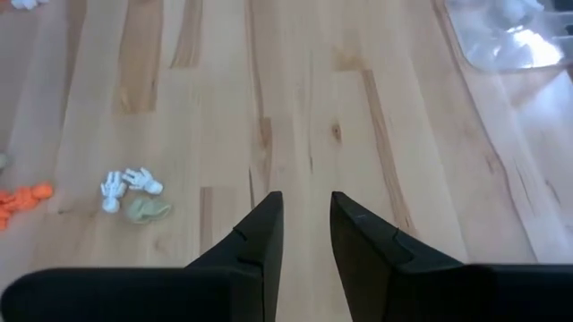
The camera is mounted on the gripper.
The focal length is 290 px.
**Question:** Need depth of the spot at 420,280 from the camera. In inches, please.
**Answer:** Approx. 2.0 in

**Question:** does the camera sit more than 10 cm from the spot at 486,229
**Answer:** Yes

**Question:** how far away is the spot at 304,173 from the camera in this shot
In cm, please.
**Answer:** Approx. 26.1 cm

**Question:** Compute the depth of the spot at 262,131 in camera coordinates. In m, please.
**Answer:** Approx. 0.275 m

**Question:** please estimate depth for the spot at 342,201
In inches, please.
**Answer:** Approx. 3.8 in

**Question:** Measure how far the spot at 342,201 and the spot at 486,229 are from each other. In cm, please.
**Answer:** Approx. 21.8 cm

